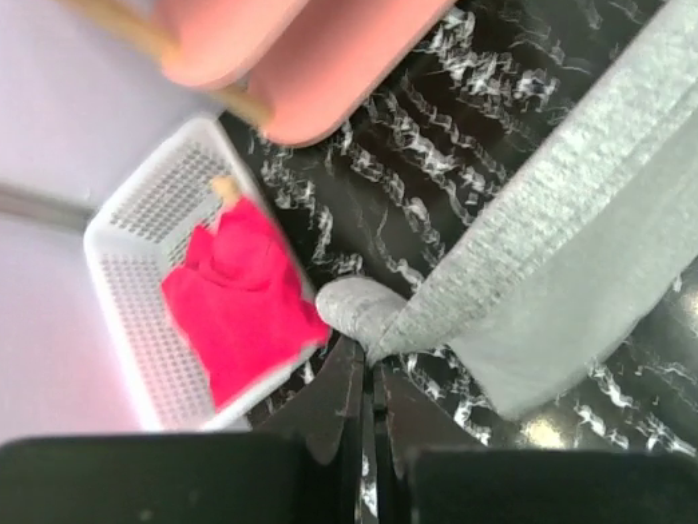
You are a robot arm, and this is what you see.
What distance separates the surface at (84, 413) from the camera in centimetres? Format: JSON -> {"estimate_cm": 56.3}
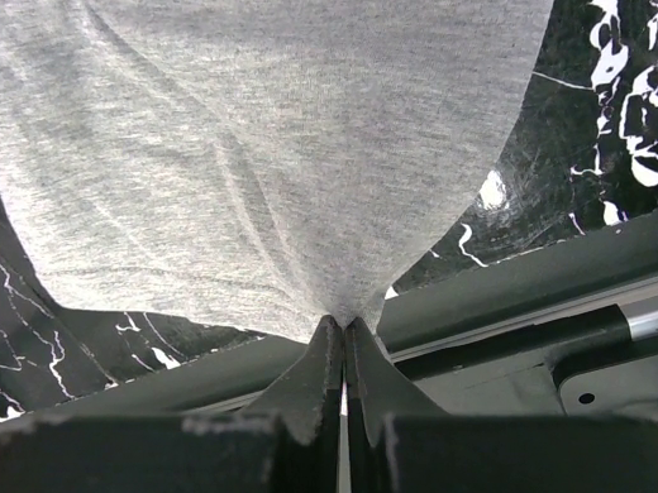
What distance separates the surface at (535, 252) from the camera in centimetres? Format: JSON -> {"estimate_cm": 18.5}
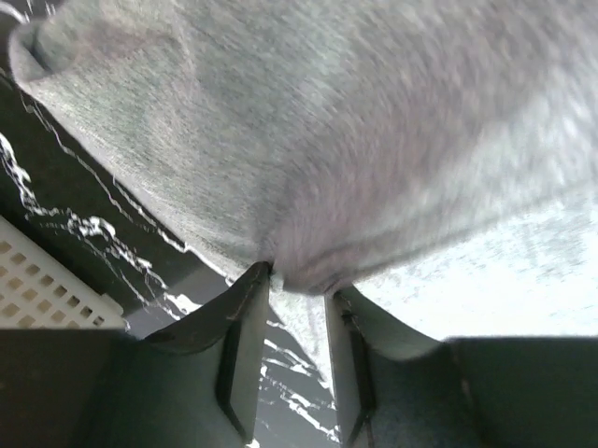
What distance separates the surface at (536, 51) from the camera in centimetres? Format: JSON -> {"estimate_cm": 9.3}
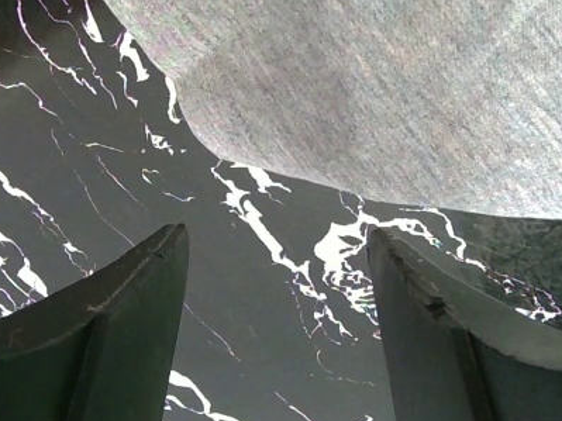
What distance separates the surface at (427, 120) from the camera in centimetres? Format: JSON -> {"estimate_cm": 15.6}
